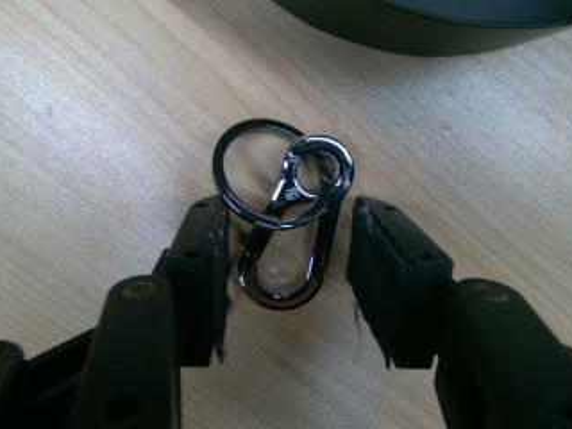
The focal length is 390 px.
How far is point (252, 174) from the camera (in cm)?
10.3
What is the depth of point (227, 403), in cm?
12.0
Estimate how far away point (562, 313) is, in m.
0.114
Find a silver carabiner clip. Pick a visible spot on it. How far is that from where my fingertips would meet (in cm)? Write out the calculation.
Where the fingertips would meet: at (289, 236), depth ~ 11.2 cm
Silver carabiner clip: at (320, 147), depth ~ 8.8 cm
Ahead = object depth - fingertip depth = 8.8 - 11.2 = -2.4 cm
Right of the fingertips ~ 0.5 cm
Down from the fingertips ~ -2.2 cm
Total distance = sqrt(ahead**2 + right**2 + down**2) = sqrt((-2.4)**2 + 0.5**2 + (-2.2)**2) = 3.3 cm
